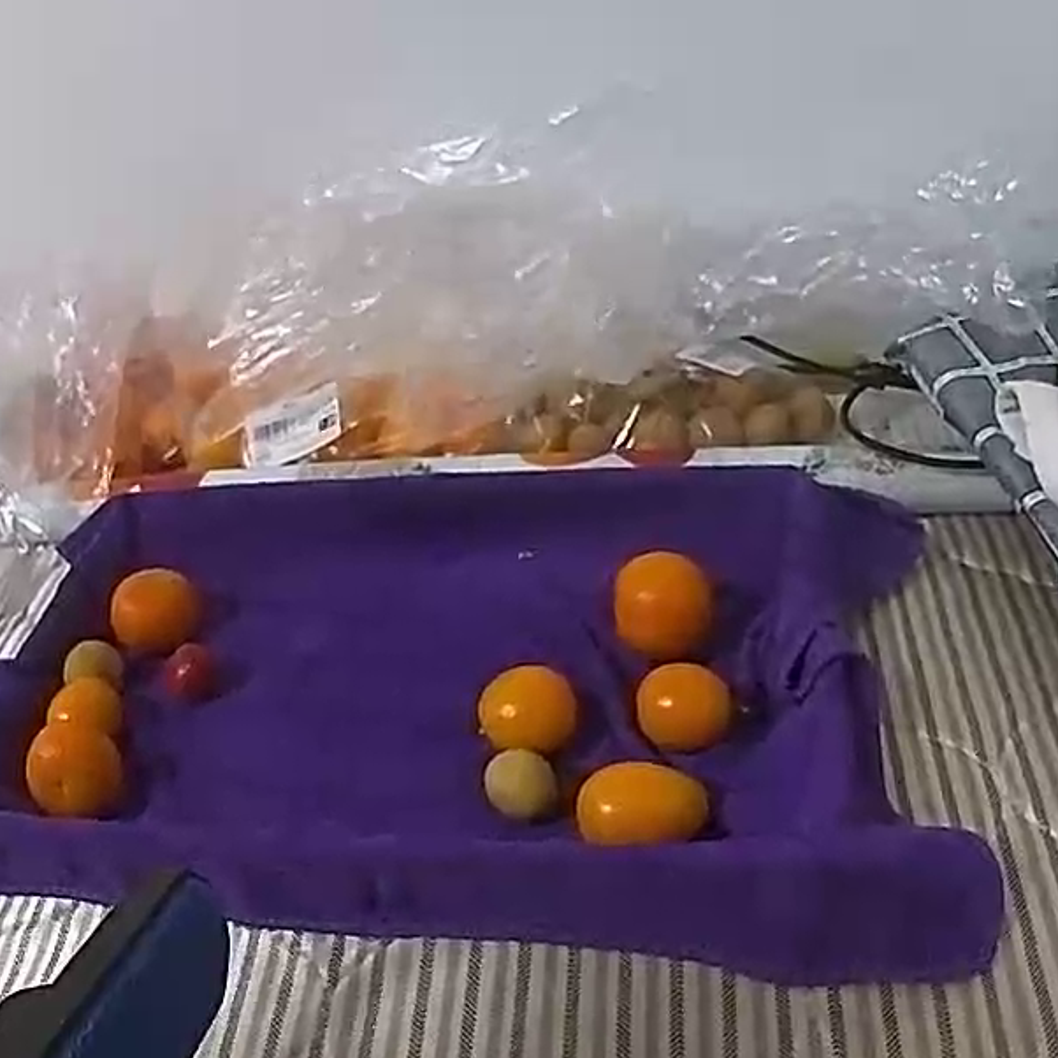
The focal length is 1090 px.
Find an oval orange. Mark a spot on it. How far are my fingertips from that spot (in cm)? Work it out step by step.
Where the fingertips would meet: pixel (688, 865), depth ~ 12.9 cm
Oval orange: pixel (642, 800), depth ~ 33.6 cm
Forward = object depth - fingertip depth = 33.6 - 12.9 = 20.7 cm
Right of the fingertips ~ -1.3 cm
Down from the fingertips ~ 3.7 cm
Distance = sqrt(forward**2 + right**2 + down**2) = sqrt(20.7**2 + (-1.3)**2 + 3.7**2) = 21.1 cm
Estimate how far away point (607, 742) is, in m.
0.386
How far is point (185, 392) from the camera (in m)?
0.552
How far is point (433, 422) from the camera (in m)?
0.528
